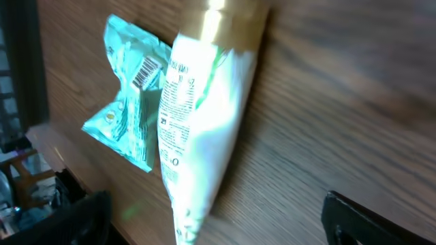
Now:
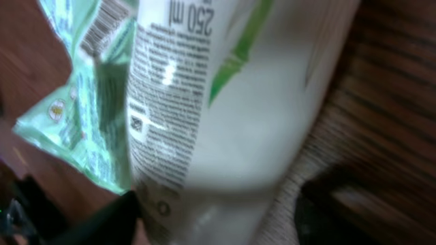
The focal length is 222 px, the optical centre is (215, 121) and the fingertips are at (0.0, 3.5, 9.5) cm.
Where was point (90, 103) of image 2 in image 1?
[135, 112]
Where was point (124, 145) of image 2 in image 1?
[153, 135]
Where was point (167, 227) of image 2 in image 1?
[176, 171]
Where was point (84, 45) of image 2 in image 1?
[134, 82]
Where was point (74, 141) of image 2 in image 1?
[120, 135]
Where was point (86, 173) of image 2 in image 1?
[125, 156]
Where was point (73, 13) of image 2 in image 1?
[127, 64]
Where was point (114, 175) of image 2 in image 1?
[144, 156]
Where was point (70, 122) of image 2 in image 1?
[119, 123]
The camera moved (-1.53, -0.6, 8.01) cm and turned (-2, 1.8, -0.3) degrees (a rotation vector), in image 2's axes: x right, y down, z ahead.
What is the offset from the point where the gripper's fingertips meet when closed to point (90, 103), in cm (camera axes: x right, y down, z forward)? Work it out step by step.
In image 1: (135, 112)
Lens distortion: small
With the camera's turn undone = (135, 112) rotated by (2, -1.8, 0.3) degrees = (127, 104)
Disparity in x = 127 - 90 = 37 px
Pixels from centre = 127 - 215 = -88 px
Depth = (focal length · move right - pixels from centre · move ahead) / disparity = (222 · (-1.53) - (-88) · 8.01) / 37 = (-339.66 - (-704.88)) / 37 = 365.22 / 37 = 9.9 cm
Right of the camera = (x - centre x) · depth / focal length = (90 - 215) · 9.9 / 222 = -5.6 cm
Down from the camera = (y - centre y) · depth / focal length = (103 - 121) · 9.9 / 222 = -0.8 cm
From the fingertips = (right, down, depth) - fingertips = (-5.6, -0.8, 9.9) - (0.0, 3.5, 9.5) = (-5.6, -4.3, 0.4) cm
If I closed now, would that point be between the fingertips? no
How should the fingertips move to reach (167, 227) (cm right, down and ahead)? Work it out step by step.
In image 1: (176, 171)
Lens distortion: small
With the camera's turn undone = (176, 171) rotated by (2, -1.8, 0.3) degrees = (169, 163)
Disparity in y = 163 - 227 = -64 px
Pixels from centre = 163 - 121 = 42 px
Depth = (focal length · move down - pixels from centre · move ahead) / disparity = (222 · (-0.6) - 42 · 8.01) / (-64) = (-133.2 - 336.42) / (-64) = -469.62 / (-64) = 7.3 cm
Right of the camera = (x - centre x) · depth / focal length = (167 - 215) · 7.3 / 222 = -1.6 cm
Down from the camera = (y - centre y) · depth / focal length = (227 - 121) · 7.3 / 222 = 3.5 cm
From the fingertips = (right, down, depth) - fingertips = (-1.6, 3.5, 7.3) - (0.0, 3.5, 9.5) = (-1.6, 0.0, -2.2) cm
If I closed now, would that point be between the fingertips? yes
